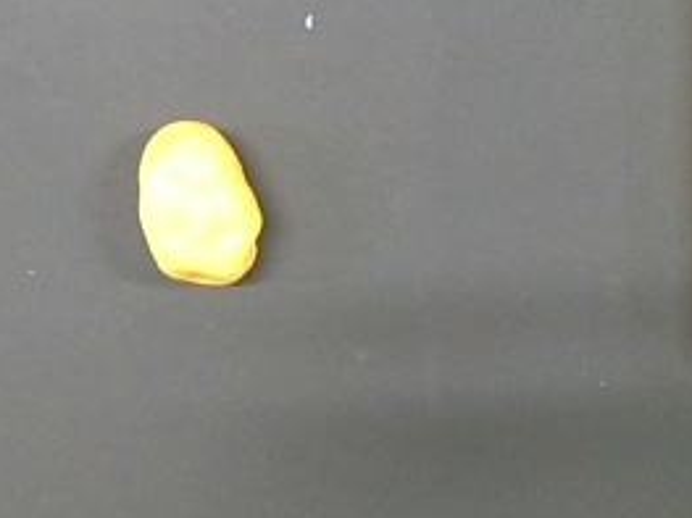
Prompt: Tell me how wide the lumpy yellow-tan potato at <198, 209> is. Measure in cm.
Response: 6.4

